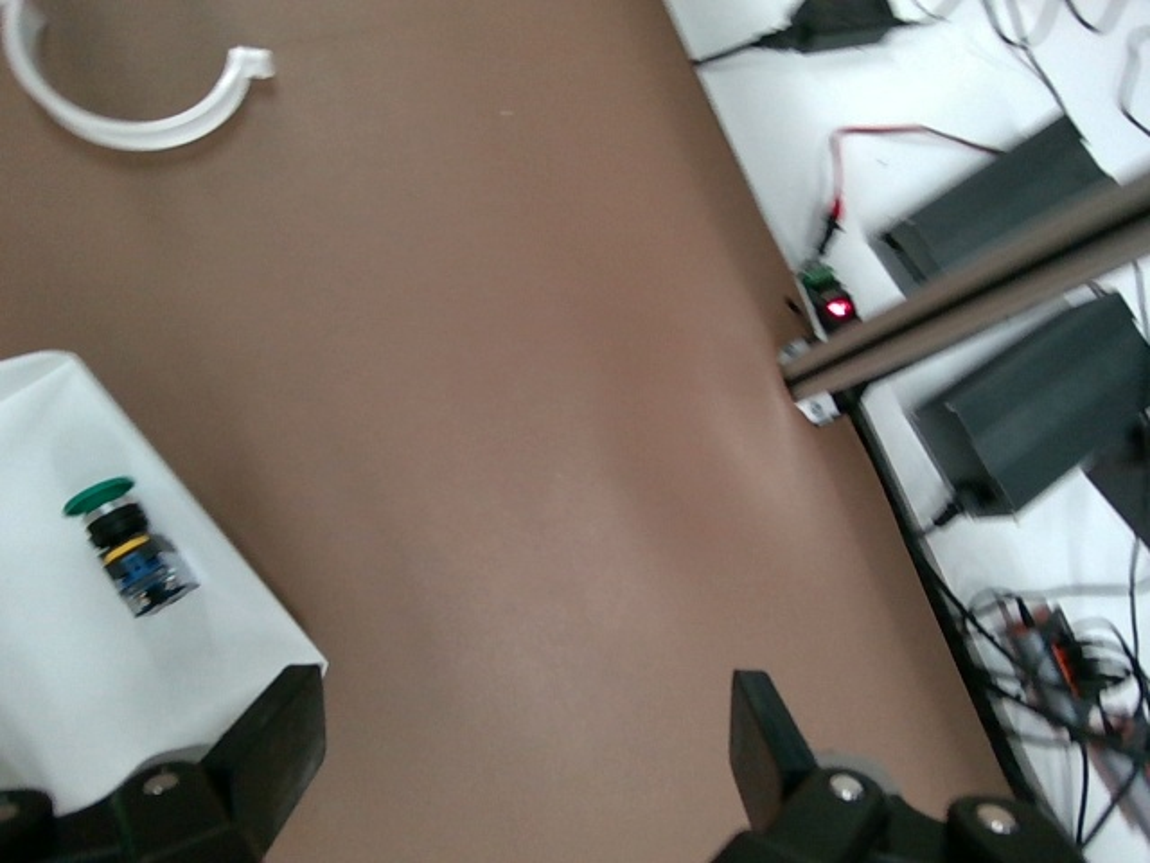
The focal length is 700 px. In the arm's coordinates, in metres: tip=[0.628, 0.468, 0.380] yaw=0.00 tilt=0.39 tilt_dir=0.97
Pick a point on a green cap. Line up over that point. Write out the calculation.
Green cap: at (117, 486)
Going straight down, the gripper lands at: (450, 611)
Gap right in the image ≈ -0.197 m
Gap up in the image ≈ 0.080 m
Image right, in the arm's axes = (cos(yaw), sin(yaw)) = (cos(0.00), sin(0.00)) = (1.000, 0.000)
Image up, in the arm's axes = (-sin(yaw), cos(yaw)) = (0.000, 1.000)
Move = gap right · image right + gap up · image up = -0.197 · (1.000, 0.000) + 0.080 · (0.000, 1.000) = (-0.197, 0.080) m
Target = tip + move = (0.628, 0.468) + (-0.197, 0.080) = (0.431, 0.548) m
Length of the move = √((-0.197)² + 0.080²) = 0.213 m
Lined up to begin with (within 0.02 m)? 0.213 ≥ 0.02, so no
